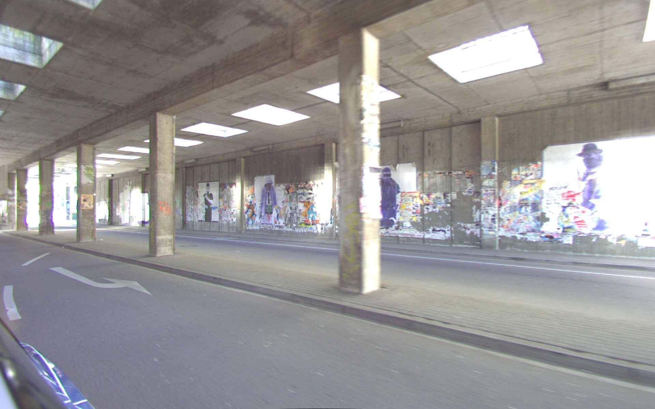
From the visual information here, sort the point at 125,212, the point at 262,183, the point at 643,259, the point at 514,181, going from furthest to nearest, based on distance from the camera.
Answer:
the point at 125,212 → the point at 262,183 → the point at 514,181 → the point at 643,259

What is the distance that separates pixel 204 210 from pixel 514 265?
19.8 metres

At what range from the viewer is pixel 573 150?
10.3 meters

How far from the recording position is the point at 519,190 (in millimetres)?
11259

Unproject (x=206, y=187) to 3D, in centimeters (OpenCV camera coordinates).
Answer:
(-799, -105, 2353)

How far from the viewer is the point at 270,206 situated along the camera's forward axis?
1917 centimetres

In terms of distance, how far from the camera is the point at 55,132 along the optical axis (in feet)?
48.5

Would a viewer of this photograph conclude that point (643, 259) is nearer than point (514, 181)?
Yes

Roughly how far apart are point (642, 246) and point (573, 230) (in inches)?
61.7

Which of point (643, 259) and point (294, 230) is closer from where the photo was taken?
point (643, 259)

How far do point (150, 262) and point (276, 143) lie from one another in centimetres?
1036

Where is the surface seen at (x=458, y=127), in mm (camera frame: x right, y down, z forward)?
(5031, -2718, 12614)

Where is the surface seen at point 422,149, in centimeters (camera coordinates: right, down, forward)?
(396, -207, 1350)

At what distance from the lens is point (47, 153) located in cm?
1805

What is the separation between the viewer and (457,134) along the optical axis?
12597 millimetres

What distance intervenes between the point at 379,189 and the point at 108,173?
3331cm

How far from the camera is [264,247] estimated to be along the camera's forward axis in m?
13.9

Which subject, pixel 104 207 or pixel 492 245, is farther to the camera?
pixel 104 207

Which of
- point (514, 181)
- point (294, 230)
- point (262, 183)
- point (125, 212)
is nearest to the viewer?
point (514, 181)

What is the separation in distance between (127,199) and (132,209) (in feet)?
4.83

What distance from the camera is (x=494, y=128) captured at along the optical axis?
11.5 metres

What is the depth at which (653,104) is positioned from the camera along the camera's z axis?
920 centimetres

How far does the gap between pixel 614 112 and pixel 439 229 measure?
20.3 ft
